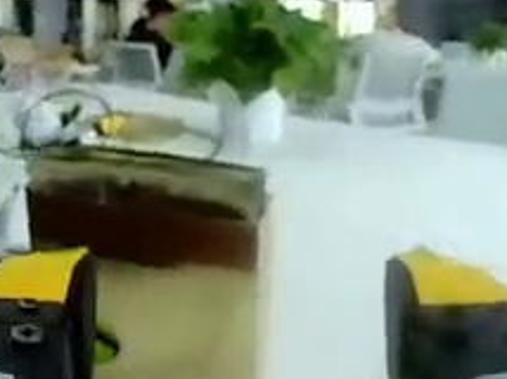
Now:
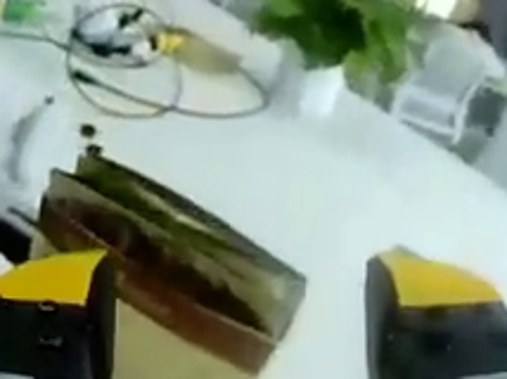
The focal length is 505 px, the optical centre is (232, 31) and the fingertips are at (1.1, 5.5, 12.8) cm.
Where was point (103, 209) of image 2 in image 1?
[77, 177]
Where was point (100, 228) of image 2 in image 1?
[80, 193]
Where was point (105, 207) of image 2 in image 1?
[78, 173]
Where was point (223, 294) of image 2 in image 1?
[201, 204]
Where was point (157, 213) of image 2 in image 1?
[123, 162]
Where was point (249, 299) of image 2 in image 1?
[235, 196]
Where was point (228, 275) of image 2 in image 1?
[210, 184]
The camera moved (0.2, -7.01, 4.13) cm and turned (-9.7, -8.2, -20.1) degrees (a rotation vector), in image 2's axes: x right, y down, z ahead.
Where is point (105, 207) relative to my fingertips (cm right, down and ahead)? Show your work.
Same point in image 1: (78, 173)
Lens distortion: large, but it mostly cancels out here
Corrected for the turn = (78, 173) rotated by (9.7, 8.2, 20.1) degrees = (133, 37)
Disparity in y = 37 − 207 = -170 px
Pixels from centre = 37 − 31 = 6 px
Depth = (focal length × move down − pixels from centre × move ahead) ÷ disparity = (505 × (-7.01) − 6 × 4.13) ÷ (-170) = (-3540.05 − 24.78) ÷ (-170) = -3564.83 ÷ (-170) = 21.0 cm
Right of the camera ≈ -5.6 cm
Down from the camera ≈ 7.8 cm
Offset = (right, down, depth) − fingertips = (-5.6, 7.8, 21.0) − (1.1, 5.5, 12.8) = (-6.7, 2.3, 8.2) cm
If I closed now, would that point be between the fingertips? no
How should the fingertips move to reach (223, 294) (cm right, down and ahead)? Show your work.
Same point in image 1: (201, 204)
Lens distortion: too large to triangulate
Estimated depth ≈ 18.1 cm
Right of the camera ≈ -0.3 cm
Down from the camera ≈ 10.5 cm
Offset = (right, down, depth) − fingertips = (-0.3, 10.5, 18.1) − (1.1, 5.5, 12.8) = (-1.4, 5.0, 5.3) cm
If I closed now, would that point be between the fingertips? no
